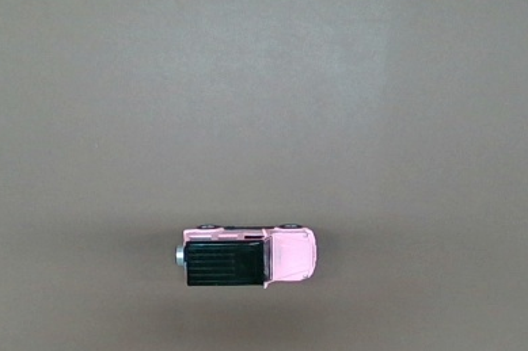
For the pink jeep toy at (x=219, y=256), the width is 5 cm.
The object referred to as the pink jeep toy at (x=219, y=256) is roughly 13 cm long.
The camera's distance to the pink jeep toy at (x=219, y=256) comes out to 47 cm.
